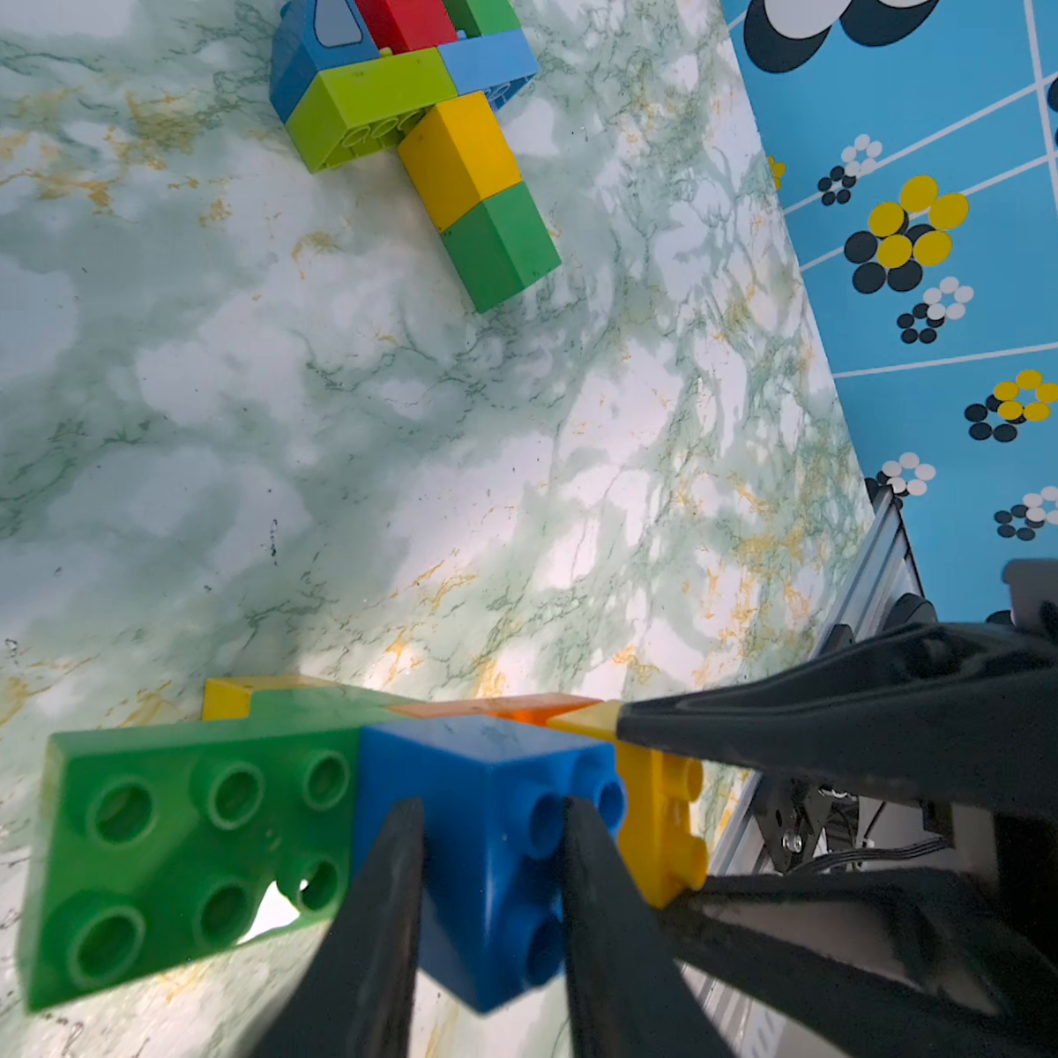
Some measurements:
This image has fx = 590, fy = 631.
(1) With image rows numbered from the top starting at zero, is the row number of the blue brick at (489, 773) larger than that of the green square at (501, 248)?
Solution: Yes
(2) If you swept your eyes up from the bottom edge of the picture, which of the blue brick at (489, 773) or the green square would you come to first?
Solution: The blue brick
